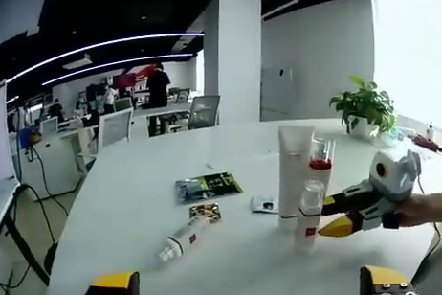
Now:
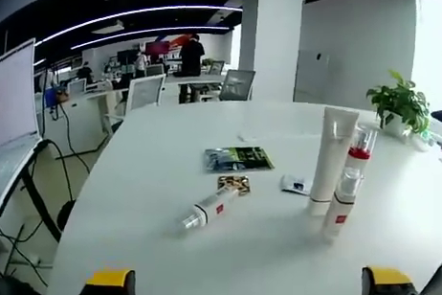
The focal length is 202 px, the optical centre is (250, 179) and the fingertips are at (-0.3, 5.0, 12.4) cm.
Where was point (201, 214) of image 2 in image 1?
[175, 245]
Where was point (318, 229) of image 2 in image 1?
[291, 244]
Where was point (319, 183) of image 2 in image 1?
[284, 200]
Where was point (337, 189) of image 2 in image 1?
[301, 203]
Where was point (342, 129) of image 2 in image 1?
[299, 145]
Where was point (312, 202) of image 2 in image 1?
[281, 219]
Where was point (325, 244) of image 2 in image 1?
[301, 257]
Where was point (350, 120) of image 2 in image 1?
[306, 134]
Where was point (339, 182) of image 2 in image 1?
[302, 196]
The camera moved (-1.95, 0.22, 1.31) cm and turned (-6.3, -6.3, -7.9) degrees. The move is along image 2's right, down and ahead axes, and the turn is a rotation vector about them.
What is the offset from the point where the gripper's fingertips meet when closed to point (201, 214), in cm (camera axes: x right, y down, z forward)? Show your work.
Same point in image 1: (175, 245)
Lens distortion: too large to triangulate
Depth by eye ~ 29.6 cm
Right of the camera ~ -7.4 cm
Down from the camera ~ 5.3 cm
From the fingertips = (right, down, depth) - fingertips = (-7.4, 5.3, 29.6) - (-0.3, 5.0, 12.4) = (-7.1, 0.3, 17.2) cm
Between the fingers? no
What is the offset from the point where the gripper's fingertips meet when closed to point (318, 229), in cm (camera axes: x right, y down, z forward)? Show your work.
Same point in image 1: (291, 244)
Lens distortion: too large to triangulate
Depth by eye ~ 31.6 cm
Right of the camera ~ 11.2 cm
Down from the camera ~ 8.4 cm
From the fingertips = (right, down, depth) - fingertips = (11.2, 8.4, 31.6) - (-0.3, 5.0, 12.4) = (11.5, 3.4, 19.2) cm
Between the fingers? no
